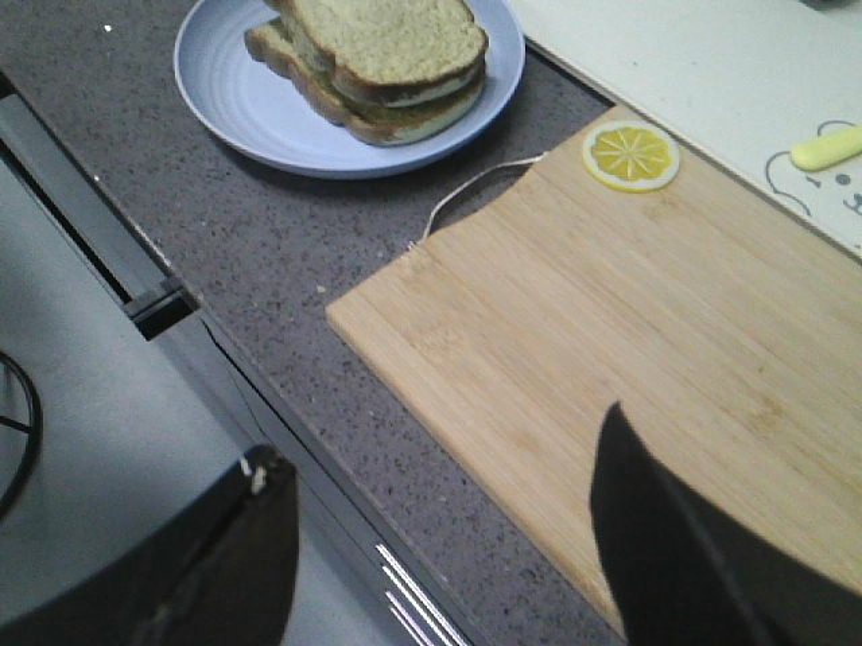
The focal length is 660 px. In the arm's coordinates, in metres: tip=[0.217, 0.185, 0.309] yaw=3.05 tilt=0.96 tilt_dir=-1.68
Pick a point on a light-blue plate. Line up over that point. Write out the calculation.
Light-blue plate: pixel (252, 108)
Spot straight below the gripper: (431, 642)
Gap right in the image ≈ -0.116 m
Gap up in the image ≈ 0.320 m
Image right, in the arm's axes = (cos(yaw), sin(yaw)) = (cos(3.05), sin(3.05)) = (-0.996, 0.091)
Image up, in the arm's axes = (-sin(yaw), cos(yaw)) = (-0.091, -0.996)
Move = gap right · image right + gap up · image up = -0.116 · (-0.996, 0.091) + 0.320 · (-0.091, -0.996) = (0.086, -0.329) m
Goal = tip + move = (0.217, 0.185) + (0.086, -0.329) = (0.303, -0.144) m
Distance to move = √(0.086² + (-0.329)²) = 0.340 m
Lined up before the move (within 0.02 m)? 0.340 ≥ 0.02, so no
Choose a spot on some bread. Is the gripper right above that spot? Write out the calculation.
Bread: pixel (387, 53)
Spot straight below the gripper: (431, 642)
Gap right in the image ≈ -0.024 m
Gap up in the image ≈ 0.306 m
Image right, in the arm's axes = (cos(yaw), sin(yaw)) = (cos(3.05), sin(3.05)) = (-0.996, 0.091)
Image up, in the arm's axes = (-sin(yaw), cos(yaw)) = (-0.091, -0.996)
Move = gap right · image right + gap up · image up = -0.024 · (-0.996, 0.091) + 0.306 · (-0.091, -0.996) = (-0.004, -0.307) m
Goal = tip + move = (0.217, 0.185) + (-0.004, -0.307) = (0.213, -0.122) m
Distance to move = √((-0.004)² + (-0.307)²) = 0.307 m
Lined up (within 0.02 m)? 0.307 ≥ 0.02, so no
